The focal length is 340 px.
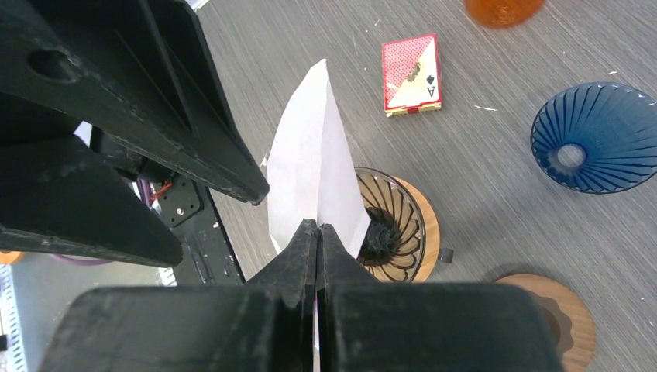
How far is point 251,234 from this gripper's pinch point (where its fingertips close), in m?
0.34

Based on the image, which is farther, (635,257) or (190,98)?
(635,257)

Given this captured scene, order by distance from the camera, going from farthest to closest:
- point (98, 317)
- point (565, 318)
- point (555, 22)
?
point (555, 22)
point (565, 318)
point (98, 317)

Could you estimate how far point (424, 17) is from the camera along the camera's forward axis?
42.8 cm

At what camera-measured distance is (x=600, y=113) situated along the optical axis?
0.975ft

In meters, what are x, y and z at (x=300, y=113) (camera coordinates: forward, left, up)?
(0.166, 0.012, 0.038)

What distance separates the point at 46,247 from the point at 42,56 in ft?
0.28

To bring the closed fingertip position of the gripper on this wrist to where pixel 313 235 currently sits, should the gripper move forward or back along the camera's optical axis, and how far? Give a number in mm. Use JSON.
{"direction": "back", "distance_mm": 25}

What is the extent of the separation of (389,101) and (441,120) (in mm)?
66

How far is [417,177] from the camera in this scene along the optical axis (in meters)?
0.40

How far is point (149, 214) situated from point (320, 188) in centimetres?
8.4

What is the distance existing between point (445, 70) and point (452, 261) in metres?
0.23

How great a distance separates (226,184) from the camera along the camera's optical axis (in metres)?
0.12

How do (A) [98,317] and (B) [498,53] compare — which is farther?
(B) [498,53]

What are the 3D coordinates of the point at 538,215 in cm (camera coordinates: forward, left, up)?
(34.8, -22.5, -2.7)

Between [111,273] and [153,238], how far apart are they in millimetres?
491

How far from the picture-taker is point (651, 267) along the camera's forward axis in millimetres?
310

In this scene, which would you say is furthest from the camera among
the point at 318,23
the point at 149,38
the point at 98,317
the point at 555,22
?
the point at 318,23

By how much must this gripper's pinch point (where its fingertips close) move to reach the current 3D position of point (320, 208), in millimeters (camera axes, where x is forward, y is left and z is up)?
(1, -1, 10)

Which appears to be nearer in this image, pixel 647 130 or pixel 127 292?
pixel 127 292

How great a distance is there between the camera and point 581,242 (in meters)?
0.33

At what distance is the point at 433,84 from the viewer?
389mm

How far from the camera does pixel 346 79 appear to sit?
454 millimetres

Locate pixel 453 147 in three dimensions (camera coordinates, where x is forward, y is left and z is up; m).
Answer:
(0.390, -0.151, 0.050)

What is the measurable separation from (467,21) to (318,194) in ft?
1.23

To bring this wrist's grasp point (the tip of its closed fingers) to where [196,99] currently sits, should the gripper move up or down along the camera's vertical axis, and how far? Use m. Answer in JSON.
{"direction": "up", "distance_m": 0.052}

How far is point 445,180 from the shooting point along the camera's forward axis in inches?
15.26
